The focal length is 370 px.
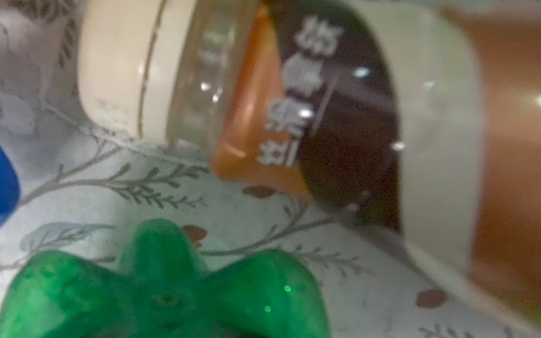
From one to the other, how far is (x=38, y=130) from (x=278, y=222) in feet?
0.22

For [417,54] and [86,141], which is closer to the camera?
[417,54]

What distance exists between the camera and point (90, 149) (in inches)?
3.39

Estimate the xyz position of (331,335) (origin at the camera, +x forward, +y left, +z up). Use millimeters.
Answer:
(111, -16, -44)

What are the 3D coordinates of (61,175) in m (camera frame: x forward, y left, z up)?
(0.085, 0.053, -0.001)

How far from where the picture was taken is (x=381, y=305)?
117 millimetres

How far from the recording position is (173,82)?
60mm

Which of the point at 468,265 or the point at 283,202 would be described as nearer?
the point at 468,265

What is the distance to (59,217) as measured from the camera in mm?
86

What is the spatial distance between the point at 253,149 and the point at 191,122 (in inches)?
0.44

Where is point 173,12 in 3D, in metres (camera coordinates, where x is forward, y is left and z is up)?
(0.060, 0.016, 0.024)

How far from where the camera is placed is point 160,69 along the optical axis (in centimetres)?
5.9

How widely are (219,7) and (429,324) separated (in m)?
0.10

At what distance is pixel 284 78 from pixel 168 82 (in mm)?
18

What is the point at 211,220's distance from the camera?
99 mm

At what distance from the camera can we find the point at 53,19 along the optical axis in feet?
0.26

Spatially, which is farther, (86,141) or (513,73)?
(86,141)

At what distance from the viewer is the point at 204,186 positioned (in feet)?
0.32

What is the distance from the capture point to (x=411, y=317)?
4.75 inches

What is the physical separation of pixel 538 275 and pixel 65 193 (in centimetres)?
9.2

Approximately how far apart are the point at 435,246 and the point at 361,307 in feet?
0.17
